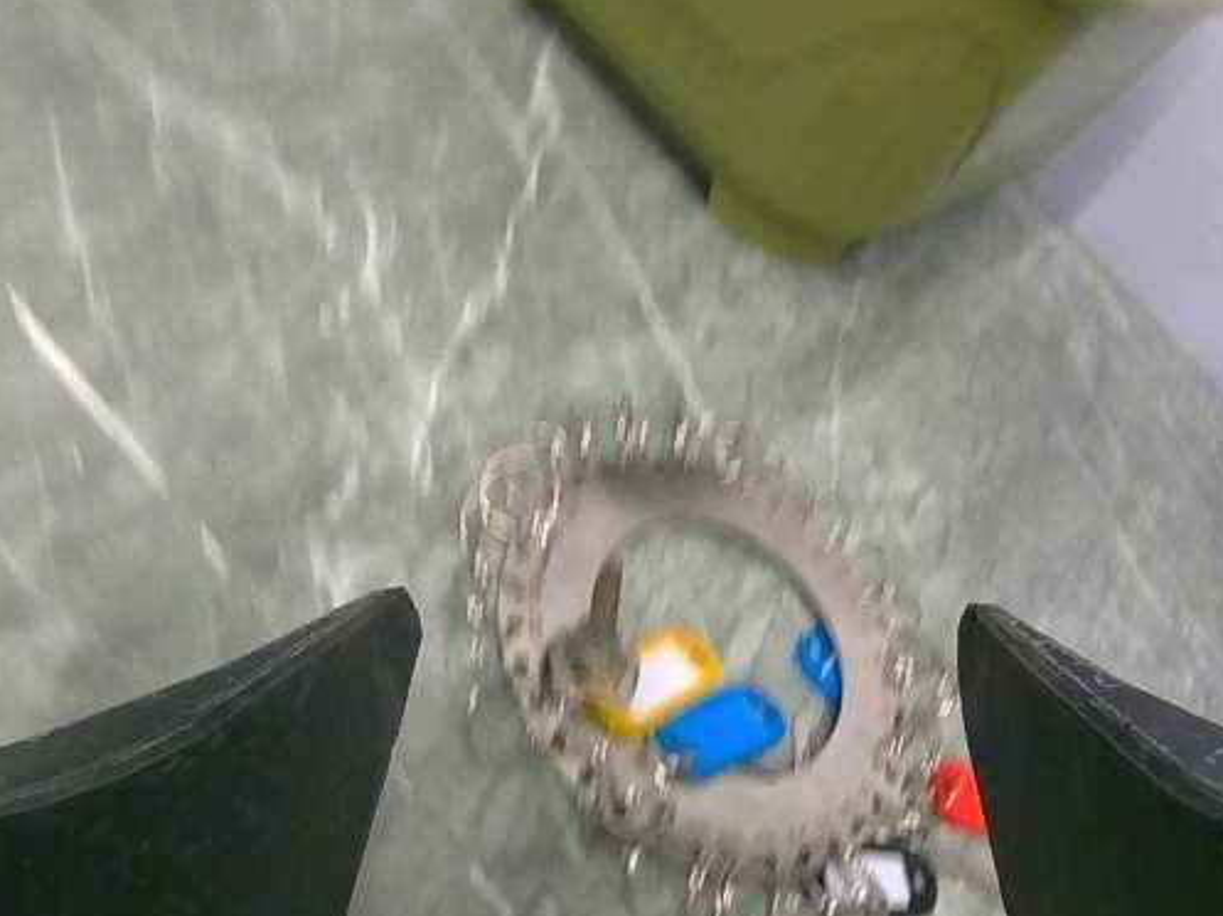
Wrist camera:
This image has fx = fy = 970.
Query: i want the yellow key located at (677, 661) where the blue key located at (727, 732) is. how far left/right, up/down and forward/back in camera terms?
Result: 1.4 centimeters to the right; 1.9 centimeters down; 0.9 centimeters back
Query: With the gripper fingers opening to 0.93 centimeters, is the blue key located at (727, 732) narrow enough to fit between them?
Result: nope
